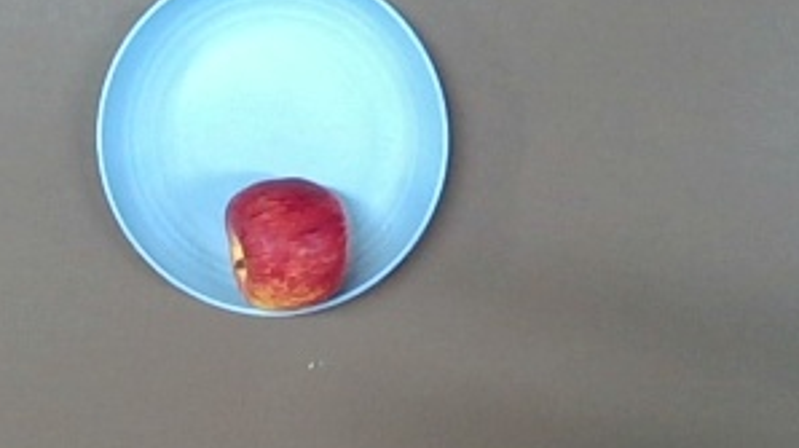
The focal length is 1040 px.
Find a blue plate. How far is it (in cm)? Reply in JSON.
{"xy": [272, 68], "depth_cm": 60.1}
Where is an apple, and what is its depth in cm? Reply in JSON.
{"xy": [290, 240], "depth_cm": 54.5}
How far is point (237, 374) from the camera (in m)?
0.633
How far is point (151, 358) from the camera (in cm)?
63.6
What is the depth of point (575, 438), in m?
0.622
